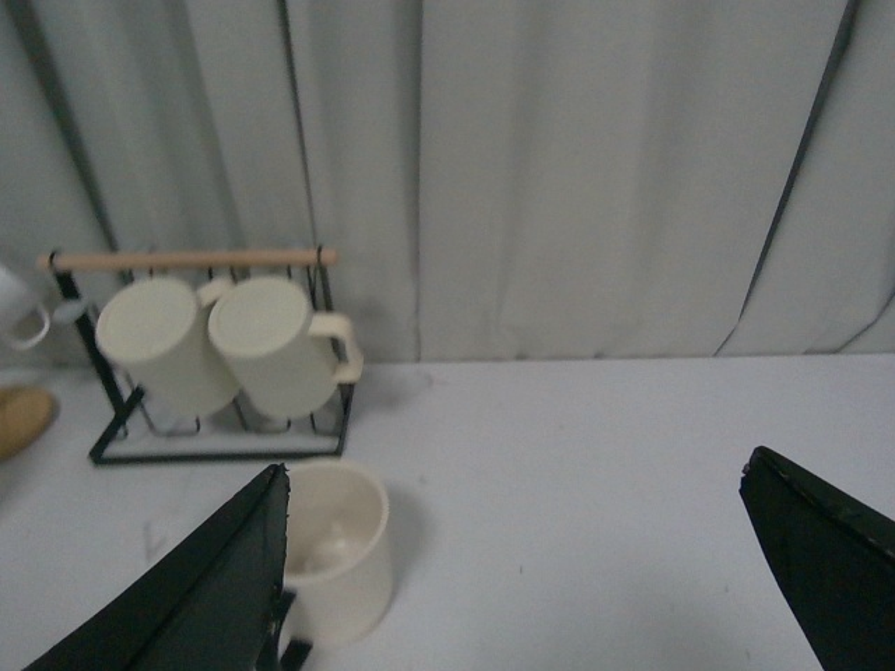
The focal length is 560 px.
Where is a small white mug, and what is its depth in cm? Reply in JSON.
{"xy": [150, 327], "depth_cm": 40.1}
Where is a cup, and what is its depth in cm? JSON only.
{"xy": [269, 334], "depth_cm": 40.0}
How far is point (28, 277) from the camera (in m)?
0.497
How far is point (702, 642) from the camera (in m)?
0.368
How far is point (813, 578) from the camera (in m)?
0.082
